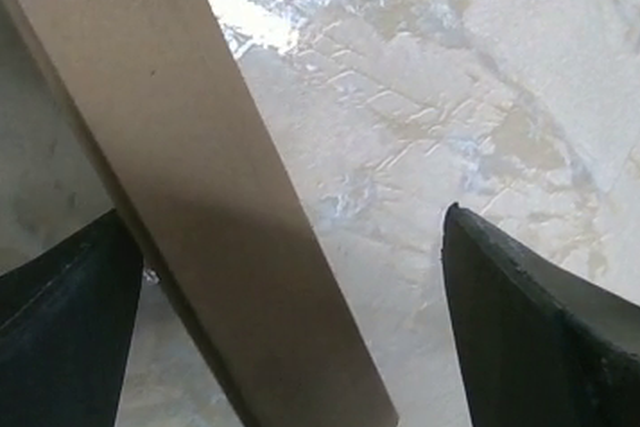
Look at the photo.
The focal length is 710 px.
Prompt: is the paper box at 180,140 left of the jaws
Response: yep

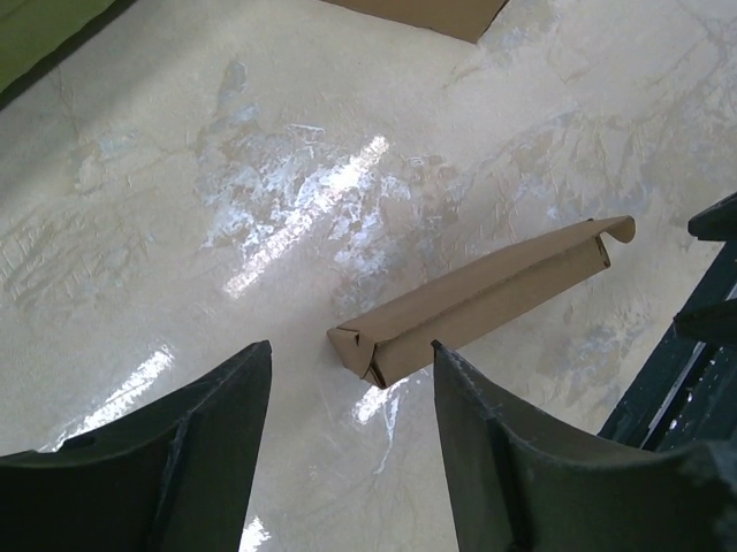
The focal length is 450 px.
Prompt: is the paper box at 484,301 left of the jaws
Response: nope

